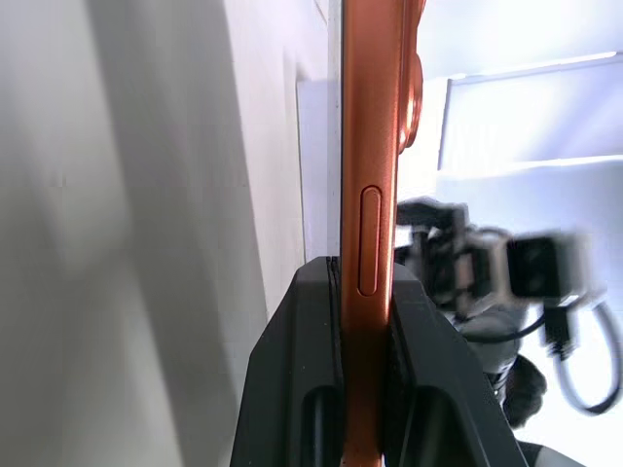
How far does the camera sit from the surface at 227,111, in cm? 15.1 cm
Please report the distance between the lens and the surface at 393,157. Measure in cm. 6.4 cm
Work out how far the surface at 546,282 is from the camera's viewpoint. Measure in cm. 22.9 cm
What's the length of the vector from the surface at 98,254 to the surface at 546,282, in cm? 23.9 cm
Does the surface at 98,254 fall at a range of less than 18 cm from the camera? yes
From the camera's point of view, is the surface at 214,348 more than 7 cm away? yes
